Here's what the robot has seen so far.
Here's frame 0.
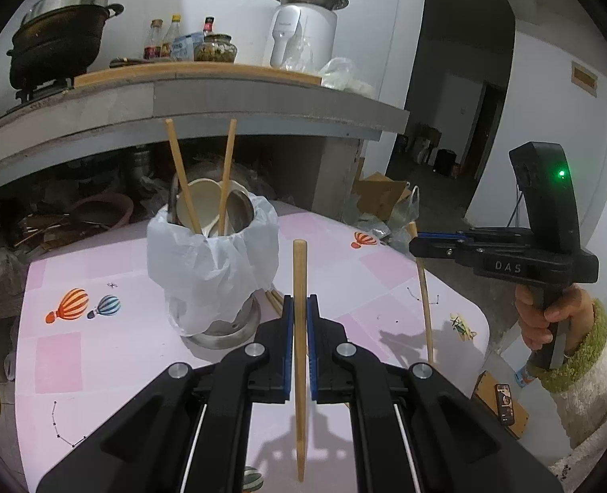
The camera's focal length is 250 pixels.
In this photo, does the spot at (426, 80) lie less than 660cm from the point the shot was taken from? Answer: yes
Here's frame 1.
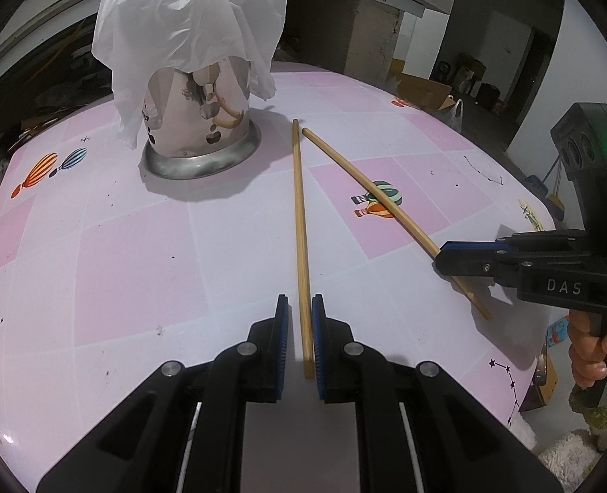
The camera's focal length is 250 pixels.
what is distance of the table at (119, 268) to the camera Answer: around 12.7cm
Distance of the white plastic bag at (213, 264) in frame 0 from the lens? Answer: around 18.7cm
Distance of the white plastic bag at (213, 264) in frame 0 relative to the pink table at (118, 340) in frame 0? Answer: around 21.4cm
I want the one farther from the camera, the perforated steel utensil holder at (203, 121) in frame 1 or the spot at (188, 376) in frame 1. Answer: the perforated steel utensil holder at (203, 121) in frame 1
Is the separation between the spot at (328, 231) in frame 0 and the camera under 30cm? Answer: no
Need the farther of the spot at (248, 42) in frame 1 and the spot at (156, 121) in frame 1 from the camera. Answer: the spot at (156, 121) in frame 1
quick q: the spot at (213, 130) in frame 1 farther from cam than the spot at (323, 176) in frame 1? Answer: no
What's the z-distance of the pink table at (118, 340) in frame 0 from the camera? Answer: around 24.1cm
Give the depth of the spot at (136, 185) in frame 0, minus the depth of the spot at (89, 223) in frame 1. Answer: 49.6cm
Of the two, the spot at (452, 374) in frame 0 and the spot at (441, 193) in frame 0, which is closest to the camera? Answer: the spot at (452, 374) in frame 0
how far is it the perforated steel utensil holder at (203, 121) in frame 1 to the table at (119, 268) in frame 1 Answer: around 12.0cm
